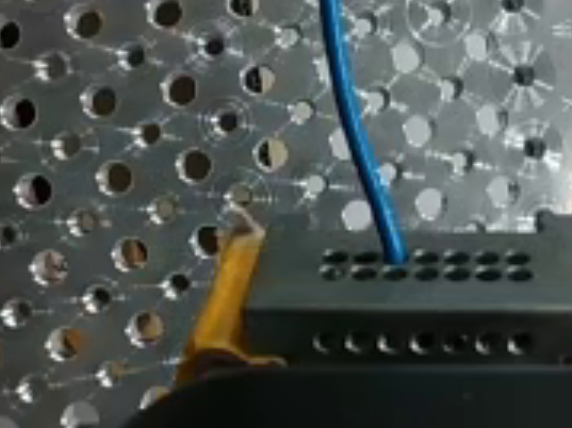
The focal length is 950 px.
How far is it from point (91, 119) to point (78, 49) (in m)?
0.018

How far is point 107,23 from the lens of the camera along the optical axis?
0.825 feet

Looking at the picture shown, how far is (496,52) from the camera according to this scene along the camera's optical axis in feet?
0.822

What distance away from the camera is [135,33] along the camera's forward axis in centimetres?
25.1

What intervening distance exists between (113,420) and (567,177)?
137 millimetres

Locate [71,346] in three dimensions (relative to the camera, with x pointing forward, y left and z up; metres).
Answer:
(0.258, 0.054, -0.034)

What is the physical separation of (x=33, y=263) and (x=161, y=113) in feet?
0.164

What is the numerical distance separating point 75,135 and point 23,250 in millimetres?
32

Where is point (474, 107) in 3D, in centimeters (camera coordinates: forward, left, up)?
(25.2, -5.0, 2.9)

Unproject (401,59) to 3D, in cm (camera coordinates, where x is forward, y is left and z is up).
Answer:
(25.2, -3.0, 4.1)

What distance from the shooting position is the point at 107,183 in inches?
10.04

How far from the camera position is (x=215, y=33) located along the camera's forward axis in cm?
25.1

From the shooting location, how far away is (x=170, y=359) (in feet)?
0.845

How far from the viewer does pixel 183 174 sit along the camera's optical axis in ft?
0.835

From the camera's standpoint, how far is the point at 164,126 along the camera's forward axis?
0.830ft

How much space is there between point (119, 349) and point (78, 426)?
0.89 inches

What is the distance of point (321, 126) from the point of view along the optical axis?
25.3 centimetres
